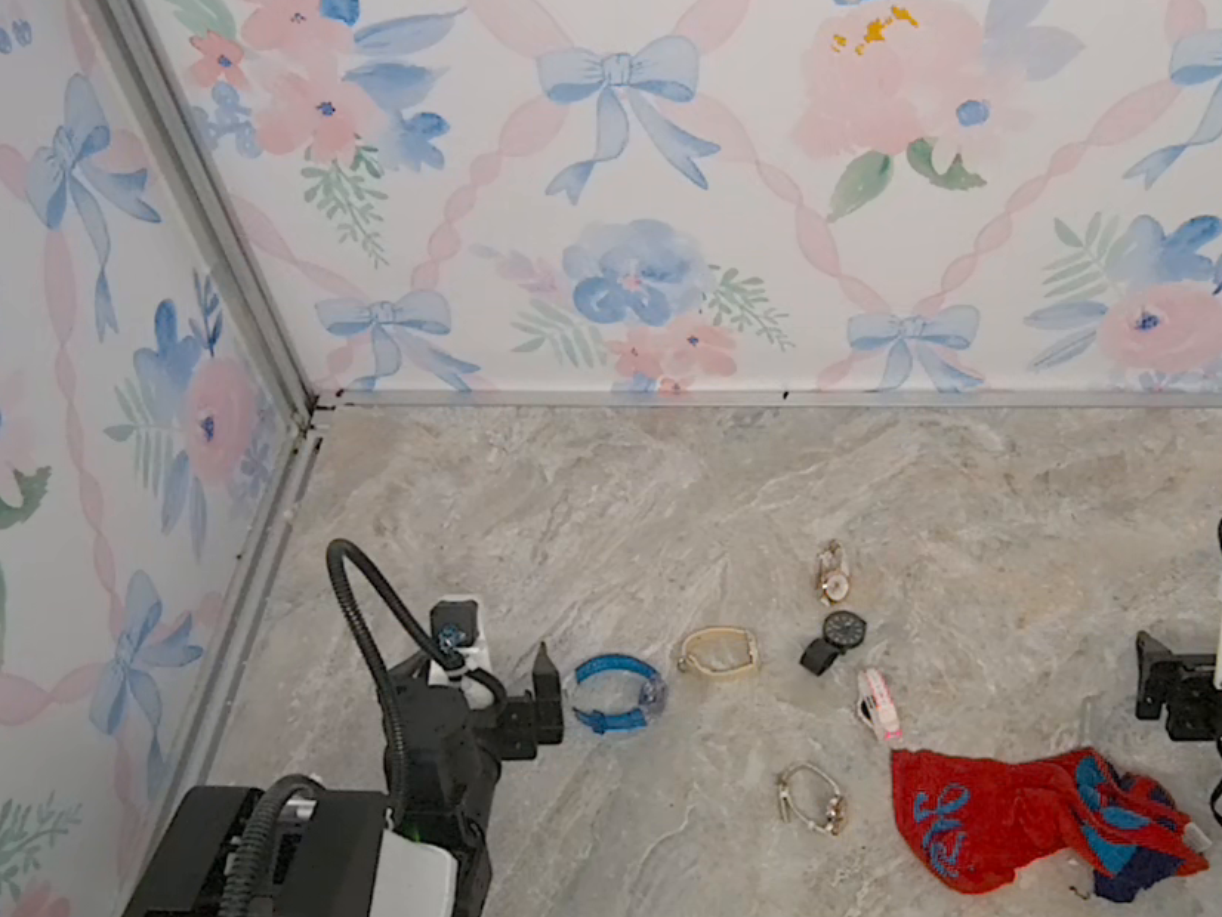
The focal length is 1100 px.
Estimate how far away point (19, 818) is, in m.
0.804
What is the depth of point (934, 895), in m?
0.892
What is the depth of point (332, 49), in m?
0.958
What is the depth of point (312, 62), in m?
0.972
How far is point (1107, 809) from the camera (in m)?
0.891
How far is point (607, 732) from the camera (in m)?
0.974
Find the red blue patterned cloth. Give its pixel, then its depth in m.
(984, 823), 0.908 m
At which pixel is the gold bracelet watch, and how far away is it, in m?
(808, 793), 0.937 m
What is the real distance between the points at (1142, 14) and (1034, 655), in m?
0.569
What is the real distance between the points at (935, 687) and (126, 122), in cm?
86.6
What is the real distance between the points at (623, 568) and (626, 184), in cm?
37.4
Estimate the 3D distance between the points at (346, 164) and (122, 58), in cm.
19.5
